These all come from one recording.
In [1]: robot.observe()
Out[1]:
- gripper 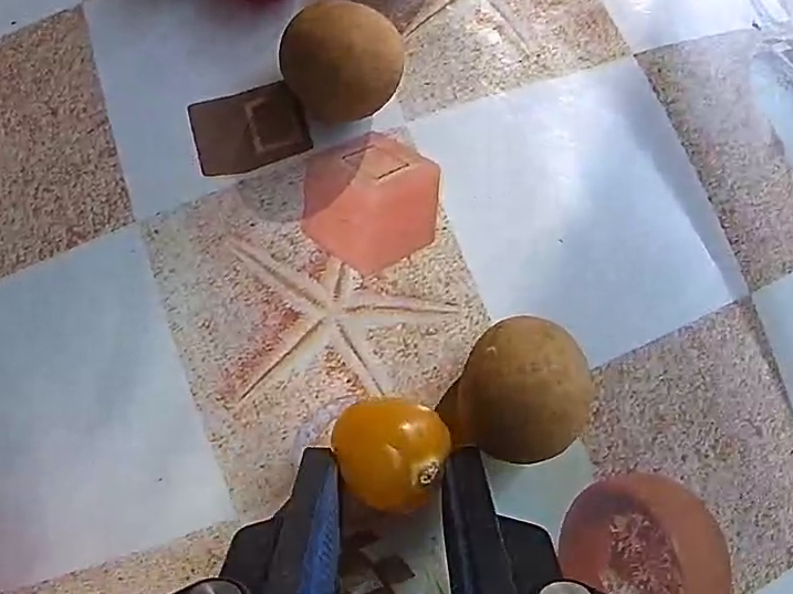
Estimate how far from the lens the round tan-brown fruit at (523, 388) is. 118 mm
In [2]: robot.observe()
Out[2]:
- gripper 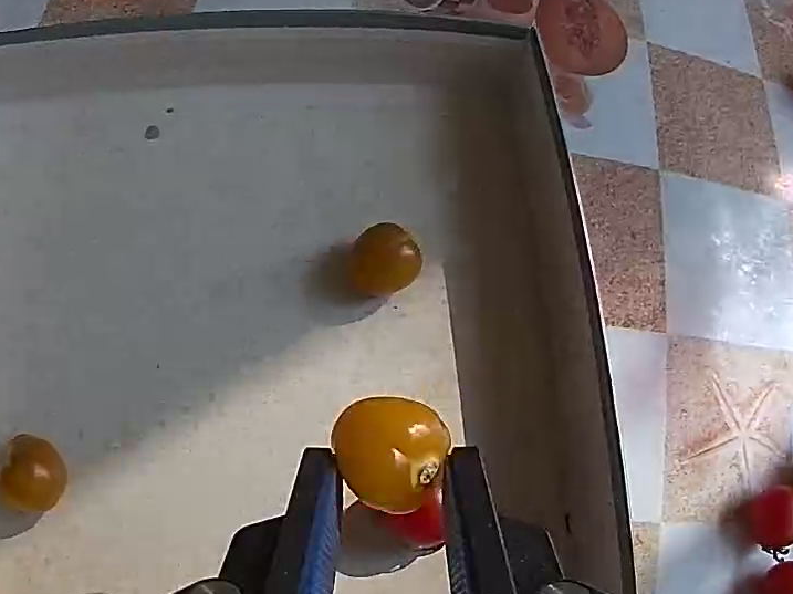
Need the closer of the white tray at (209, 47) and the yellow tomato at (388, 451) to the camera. the yellow tomato
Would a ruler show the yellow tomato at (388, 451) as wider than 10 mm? yep
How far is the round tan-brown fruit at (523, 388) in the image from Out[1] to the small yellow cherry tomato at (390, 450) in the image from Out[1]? 26 mm
